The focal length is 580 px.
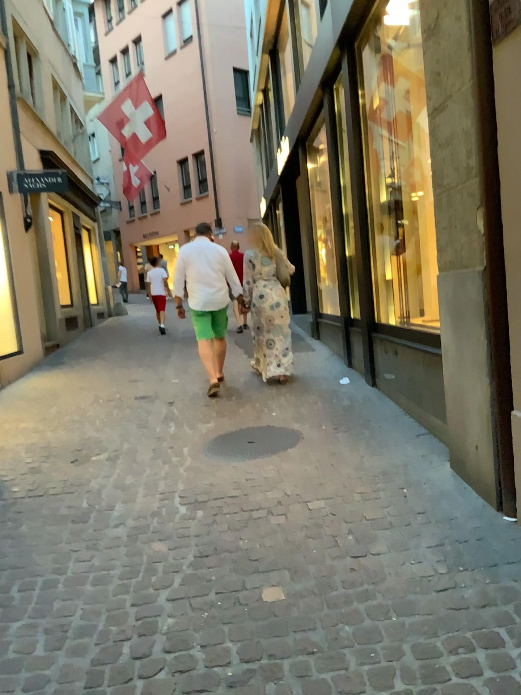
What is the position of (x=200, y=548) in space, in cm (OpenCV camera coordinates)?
(-27, 97, 270)

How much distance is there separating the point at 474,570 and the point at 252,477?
1.52 metres

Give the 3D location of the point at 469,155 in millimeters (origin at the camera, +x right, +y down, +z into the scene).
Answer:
(964, -848, 2662)

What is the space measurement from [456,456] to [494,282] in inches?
40.2

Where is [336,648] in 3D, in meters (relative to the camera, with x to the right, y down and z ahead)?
(0.26, 1.03, 1.93)

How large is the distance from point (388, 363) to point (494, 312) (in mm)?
2435

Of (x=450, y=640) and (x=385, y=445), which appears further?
(x=385, y=445)

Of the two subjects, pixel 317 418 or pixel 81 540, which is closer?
pixel 81 540

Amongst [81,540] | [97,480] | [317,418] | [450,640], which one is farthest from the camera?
[317,418]

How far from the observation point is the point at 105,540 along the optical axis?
2869 millimetres

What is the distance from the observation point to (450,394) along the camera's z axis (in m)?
2.95

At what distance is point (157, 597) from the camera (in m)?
2.35

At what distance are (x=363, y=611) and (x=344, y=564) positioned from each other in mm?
314

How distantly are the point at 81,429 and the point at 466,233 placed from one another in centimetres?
348

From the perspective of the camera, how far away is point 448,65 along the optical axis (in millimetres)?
2805

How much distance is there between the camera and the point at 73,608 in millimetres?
2344

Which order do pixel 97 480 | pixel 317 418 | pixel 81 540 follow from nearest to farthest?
pixel 81 540 → pixel 97 480 → pixel 317 418

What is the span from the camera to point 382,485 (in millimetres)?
3145

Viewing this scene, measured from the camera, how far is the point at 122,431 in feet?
15.5

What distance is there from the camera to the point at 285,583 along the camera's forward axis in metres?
2.32

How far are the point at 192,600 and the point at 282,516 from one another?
2.49ft

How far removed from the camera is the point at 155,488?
3477 mm

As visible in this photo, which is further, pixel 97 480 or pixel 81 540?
pixel 97 480
